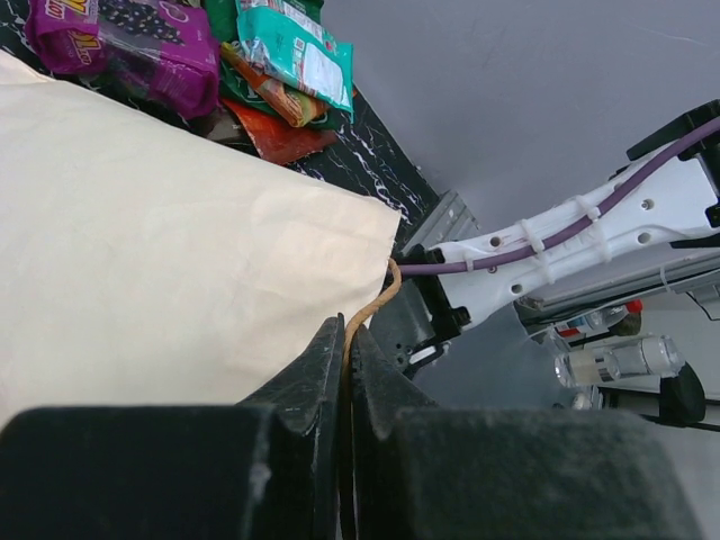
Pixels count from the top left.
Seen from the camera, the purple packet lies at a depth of 39.7 cm.
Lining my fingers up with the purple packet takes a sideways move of 18.0 cm to the left.
